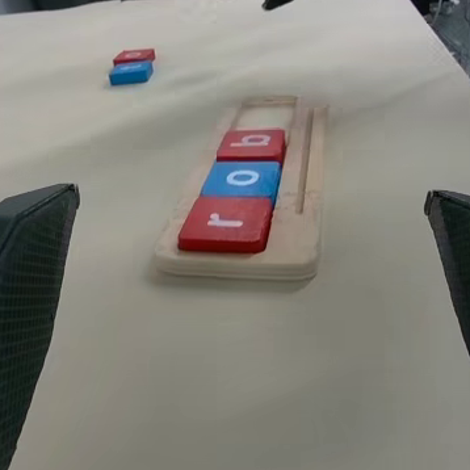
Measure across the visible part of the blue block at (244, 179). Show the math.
Physical size ≈ 3.4 cm
Edges: (208, 175), (279, 183)
Size in pixels = √((279 - 208)² + (183 - 175)²) = 71 px
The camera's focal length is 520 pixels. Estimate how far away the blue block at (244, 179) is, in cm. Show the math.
Depth = focal length · physical size / size in pixels = 520 · 3.4 / 71 = 24.9 cm
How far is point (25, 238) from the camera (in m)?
0.077
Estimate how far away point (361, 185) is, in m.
0.242
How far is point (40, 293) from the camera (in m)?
0.081
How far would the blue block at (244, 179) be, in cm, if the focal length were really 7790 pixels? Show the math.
Depth = focal length · physical size / size in pixels = 7790 · 3.4 / 71 = 373.0 cm
